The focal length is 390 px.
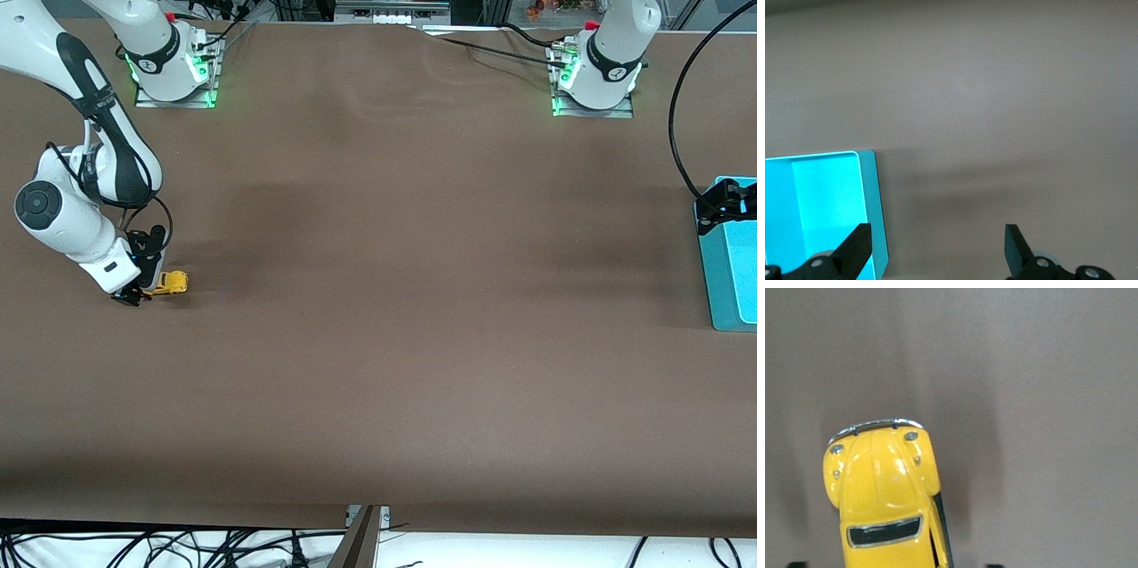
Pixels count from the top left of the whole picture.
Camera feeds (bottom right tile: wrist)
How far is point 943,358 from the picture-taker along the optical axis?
0.17 metres

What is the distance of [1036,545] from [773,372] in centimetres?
14.3

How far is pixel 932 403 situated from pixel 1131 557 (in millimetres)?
117

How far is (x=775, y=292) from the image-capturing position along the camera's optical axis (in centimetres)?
16.4

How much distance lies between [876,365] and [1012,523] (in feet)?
0.31

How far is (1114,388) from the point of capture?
17.5cm

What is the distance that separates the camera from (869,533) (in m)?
0.14

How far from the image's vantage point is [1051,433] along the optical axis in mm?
176

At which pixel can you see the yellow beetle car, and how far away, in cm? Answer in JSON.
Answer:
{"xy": [892, 542], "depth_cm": 14.2}

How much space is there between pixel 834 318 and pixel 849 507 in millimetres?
82

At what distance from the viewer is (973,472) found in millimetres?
176

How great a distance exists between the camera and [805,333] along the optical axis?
0.547ft

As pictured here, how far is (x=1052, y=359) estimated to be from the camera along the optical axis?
0.17 metres

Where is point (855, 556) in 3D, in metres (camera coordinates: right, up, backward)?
(-0.036, -0.048, -0.142)

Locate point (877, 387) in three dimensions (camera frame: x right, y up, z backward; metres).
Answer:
(-0.033, 0.018, -0.171)
